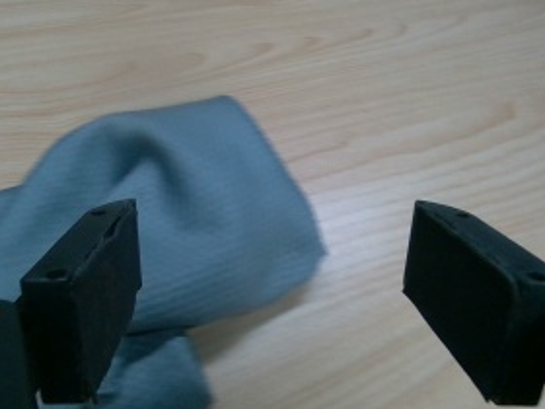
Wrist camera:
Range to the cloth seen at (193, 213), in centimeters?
14.6 centimeters
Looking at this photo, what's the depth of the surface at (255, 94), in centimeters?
24.7 centimeters
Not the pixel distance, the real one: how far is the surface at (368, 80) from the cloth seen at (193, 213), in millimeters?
180 millimeters
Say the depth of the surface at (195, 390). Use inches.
5.4 inches
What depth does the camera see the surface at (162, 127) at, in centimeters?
15.6 centimeters
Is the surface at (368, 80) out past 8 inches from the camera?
Yep
